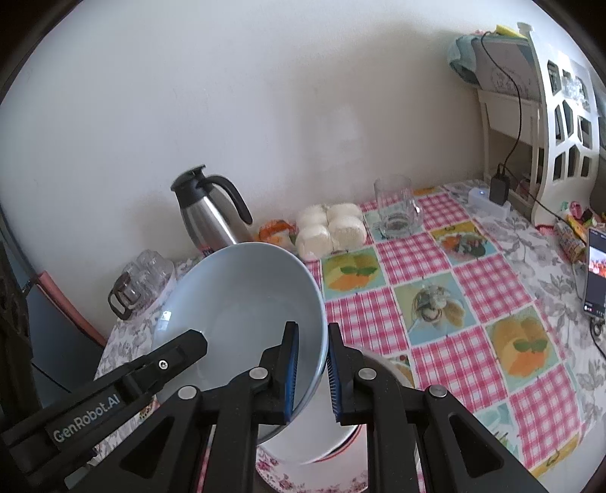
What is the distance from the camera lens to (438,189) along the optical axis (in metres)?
0.54

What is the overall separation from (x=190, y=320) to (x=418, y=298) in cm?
33.6

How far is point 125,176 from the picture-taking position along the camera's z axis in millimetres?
532

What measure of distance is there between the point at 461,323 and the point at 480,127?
0.60 metres

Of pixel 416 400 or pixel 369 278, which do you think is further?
pixel 369 278

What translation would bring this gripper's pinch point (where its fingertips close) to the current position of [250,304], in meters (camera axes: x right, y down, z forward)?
(-0.039, -0.012, 0.020)

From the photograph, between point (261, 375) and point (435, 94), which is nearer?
point (261, 375)

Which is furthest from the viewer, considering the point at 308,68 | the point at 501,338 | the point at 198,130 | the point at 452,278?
the point at 198,130

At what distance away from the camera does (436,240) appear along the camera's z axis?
424 millimetres

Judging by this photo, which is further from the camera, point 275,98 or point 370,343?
point 275,98

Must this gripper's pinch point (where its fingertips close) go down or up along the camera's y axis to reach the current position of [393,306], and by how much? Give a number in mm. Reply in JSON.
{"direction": "down", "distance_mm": 27}

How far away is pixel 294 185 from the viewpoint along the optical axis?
0.61 meters

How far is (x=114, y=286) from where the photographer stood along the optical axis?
1.814 ft

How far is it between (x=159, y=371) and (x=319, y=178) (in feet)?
1.95

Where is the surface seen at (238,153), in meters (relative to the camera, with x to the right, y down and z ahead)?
(-0.178, -0.296, 0.537)

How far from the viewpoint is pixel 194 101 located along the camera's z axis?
1.412 ft

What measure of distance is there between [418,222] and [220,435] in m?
0.45

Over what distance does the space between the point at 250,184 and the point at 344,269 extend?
0.36 meters

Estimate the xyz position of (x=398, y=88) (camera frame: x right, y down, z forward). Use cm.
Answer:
(23.1, -45.1, 42.5)

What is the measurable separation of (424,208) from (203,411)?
584 millimetres

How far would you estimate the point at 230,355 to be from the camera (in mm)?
140

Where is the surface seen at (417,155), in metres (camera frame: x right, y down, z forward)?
(0.309, -0.312, 0.544)

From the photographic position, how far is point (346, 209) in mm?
478

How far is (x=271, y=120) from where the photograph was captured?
487mm

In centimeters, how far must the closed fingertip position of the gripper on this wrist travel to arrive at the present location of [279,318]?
2.0

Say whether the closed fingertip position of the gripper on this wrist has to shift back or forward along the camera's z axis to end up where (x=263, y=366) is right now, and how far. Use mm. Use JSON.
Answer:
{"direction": "back", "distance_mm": 44}

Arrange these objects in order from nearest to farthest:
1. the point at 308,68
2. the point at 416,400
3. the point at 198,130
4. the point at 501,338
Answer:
1. the point at 416,400
2. the point at 501,338
3. the point at 308,68
4. the point at 198,130
